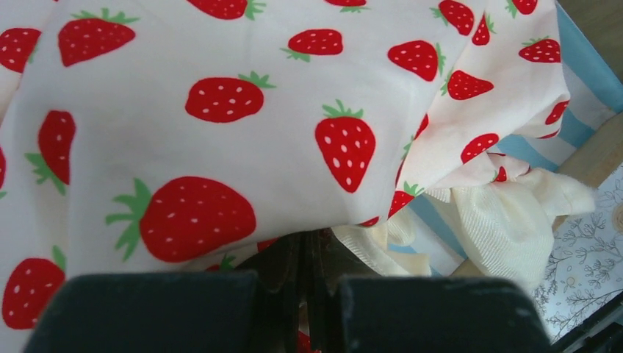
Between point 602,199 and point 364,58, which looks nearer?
point 364,58

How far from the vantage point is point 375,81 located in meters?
0.116

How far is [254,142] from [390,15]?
0.288 ft

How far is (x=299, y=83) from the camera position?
113 millimetres

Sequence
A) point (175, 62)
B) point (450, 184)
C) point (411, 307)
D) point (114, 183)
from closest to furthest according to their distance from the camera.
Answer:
point (411, 307) → point (114, 183) → point (175, 62) → point (450, 184)

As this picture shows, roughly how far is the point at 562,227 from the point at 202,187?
0.395m

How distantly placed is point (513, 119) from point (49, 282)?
0.606 feet

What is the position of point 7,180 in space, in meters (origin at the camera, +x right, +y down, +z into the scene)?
(-0.100, 0.000, 0.102)

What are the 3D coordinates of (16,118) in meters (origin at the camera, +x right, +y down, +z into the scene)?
(-0.100, -0.021, 0.105)

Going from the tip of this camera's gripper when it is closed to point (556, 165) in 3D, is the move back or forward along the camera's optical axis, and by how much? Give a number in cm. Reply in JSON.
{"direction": "forward", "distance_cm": 8.2}

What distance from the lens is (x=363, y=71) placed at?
0.118m

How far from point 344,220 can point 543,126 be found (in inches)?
5.35

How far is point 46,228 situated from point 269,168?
0.235 ft

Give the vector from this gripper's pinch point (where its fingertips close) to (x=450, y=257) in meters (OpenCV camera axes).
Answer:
(0.101, 0.036, 0.075)

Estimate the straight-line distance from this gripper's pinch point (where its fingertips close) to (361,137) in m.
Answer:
0.058

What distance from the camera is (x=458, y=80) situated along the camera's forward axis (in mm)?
147

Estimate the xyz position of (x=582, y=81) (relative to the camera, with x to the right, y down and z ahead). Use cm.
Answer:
(19.9, -7.3, 23.1)

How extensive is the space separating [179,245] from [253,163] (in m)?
0.031

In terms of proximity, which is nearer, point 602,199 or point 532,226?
point 532,226

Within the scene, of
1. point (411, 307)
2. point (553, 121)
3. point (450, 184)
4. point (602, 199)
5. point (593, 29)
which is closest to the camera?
point (411, 307)

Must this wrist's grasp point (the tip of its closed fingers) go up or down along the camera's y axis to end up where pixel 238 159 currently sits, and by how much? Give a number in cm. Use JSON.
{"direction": "up", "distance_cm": 2.5}

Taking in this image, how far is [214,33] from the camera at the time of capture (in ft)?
0.403

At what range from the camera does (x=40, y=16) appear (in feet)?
0.417

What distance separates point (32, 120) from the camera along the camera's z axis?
0.338 feet

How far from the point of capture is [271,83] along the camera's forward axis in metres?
0.112

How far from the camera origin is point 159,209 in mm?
86

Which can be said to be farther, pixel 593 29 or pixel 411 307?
pixel 593 29
